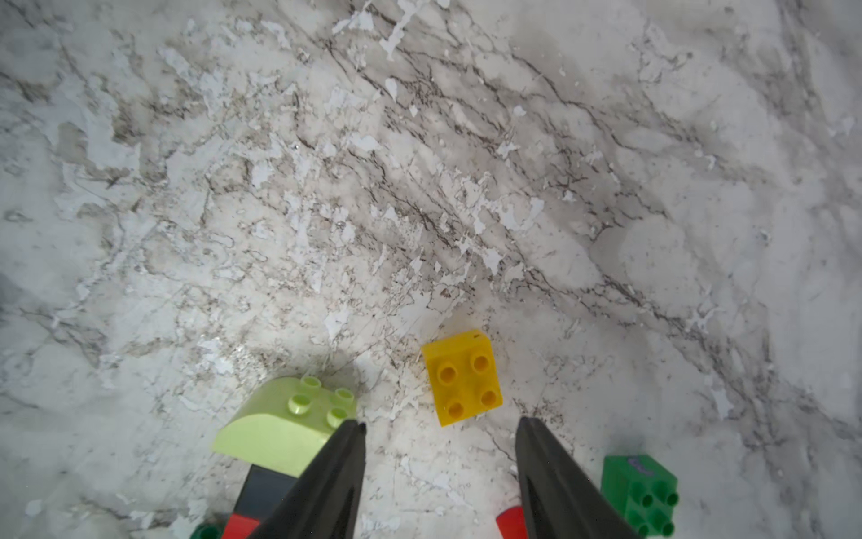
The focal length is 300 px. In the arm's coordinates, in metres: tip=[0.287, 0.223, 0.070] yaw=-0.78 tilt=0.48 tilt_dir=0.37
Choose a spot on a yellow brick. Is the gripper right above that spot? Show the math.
Yellow brick: at (459, 358)
Spot straight below the gripper: (410, 369)
Gap right in the image ≈ 0.021 m
Gap up in the image ≈ 0.010 m
Image right, in the arm's axes = (cos(yaw), sin(yaw)) = (cos(-0.78), sin(-0.78)) = (0.711, -0.703)
Image up, in the arm's axes = (-sin(yaw), cos(yaw)) = (0.703, 0.711)
Move = gap right * image right + gap up * image up = 0.021 * (0.711, -0.703) + 0.010 * (0.703, 0.711) = (0.022, -0.008) m
Target = tip + move = (0.287, 0.223) + (0.022, -0.008) = (0.309, 0.215) m
Distance to move = sqrt(0.022^2 + (-0.008)^2) = 0.023 m
Lined up (within 0.02 m)? 0.023 >= 0.02, so no
